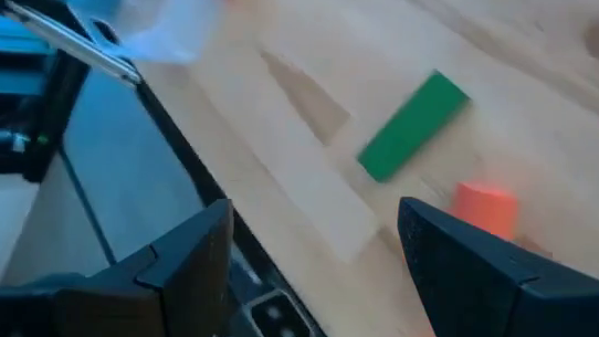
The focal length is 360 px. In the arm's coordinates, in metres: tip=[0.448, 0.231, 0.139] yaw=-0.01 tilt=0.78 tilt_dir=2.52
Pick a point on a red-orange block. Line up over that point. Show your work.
Red-orange block: at (486, 208)
Going straight down, the gripper lands at: (449, 190)
Error right in the image ~ 0.025 m
Error up in the image ~ -0.007 m
Image right, in the arm's axes = (cos(yaw), sin(yaw)) = (cos(-0.01), sin(-0.01)) = (1.000, -0.010)
Image up, in the arm's axes = (-sin(yaw), cos(yaw)) = (0.010, 1.000)
Move = error right * image right + error up * image up = 0.025 * (1.000, -0.010) + (-0.007) * (0.010, 1.000) = (0.025, -0.007) m
New position = tip + move = (0.448, 0.231) + (0.025, -0.007) = (0.473, 0.224) m
Length of the move = sqrt(0.025**2 + (-0.007)**2) = 0.026 m
Already lined up (within 0.02 m)? 0.026 >= 0.02, so no
